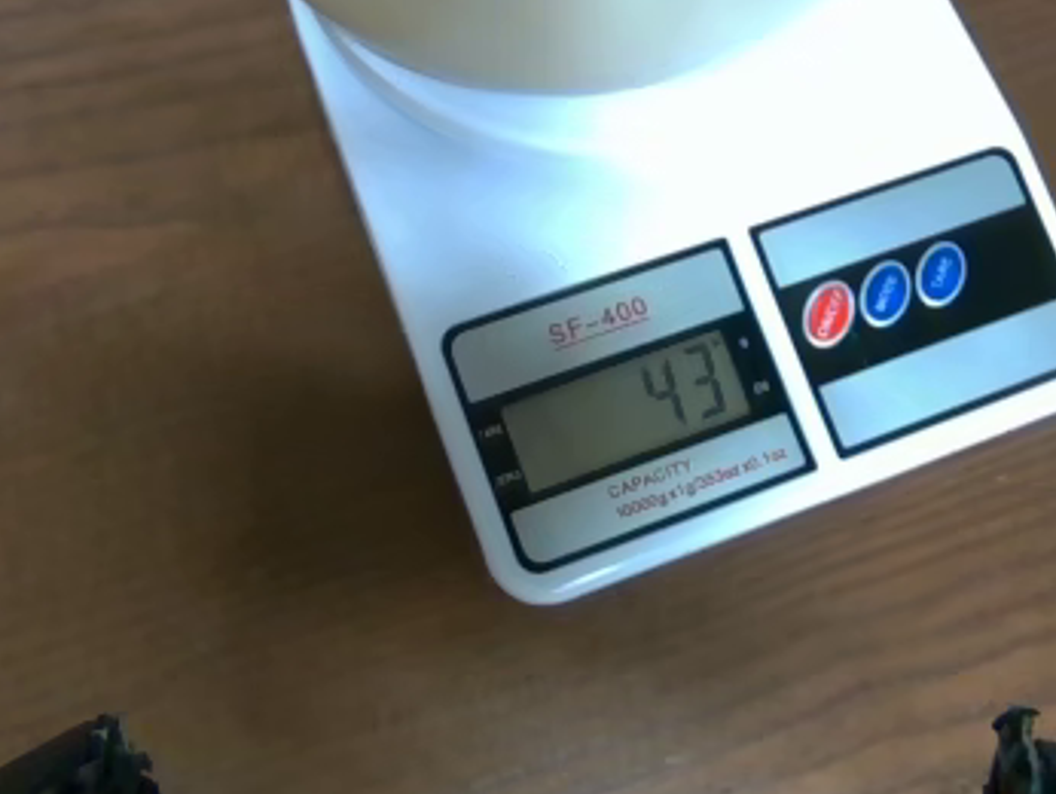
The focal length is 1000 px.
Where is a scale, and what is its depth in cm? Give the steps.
Pixel: (740, 291)
Edges: (402, 311), (998, 94)
Size in the image = sqrt((998 - 402)^2 + (311 - 94)^2) = 634 px
True size ≈ 14.9 cm
Distance = focal length * true size / size in the image = 1000 * 14.9 / 634 = 23.5 cm
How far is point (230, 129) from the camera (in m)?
0.245
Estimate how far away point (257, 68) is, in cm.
25.0
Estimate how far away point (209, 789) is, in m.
0.206
